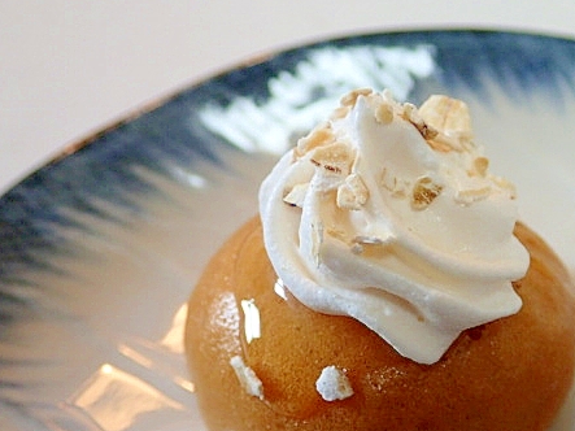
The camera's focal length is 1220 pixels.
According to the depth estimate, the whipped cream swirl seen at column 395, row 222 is 0.182 meters from the camera.
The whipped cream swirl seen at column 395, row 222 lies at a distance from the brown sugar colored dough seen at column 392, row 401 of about 0.028 meters.
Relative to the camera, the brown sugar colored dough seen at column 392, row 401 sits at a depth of 0.187 meters.
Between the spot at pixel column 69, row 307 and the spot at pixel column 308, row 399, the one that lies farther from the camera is the spot at pixel column 69, row 307.
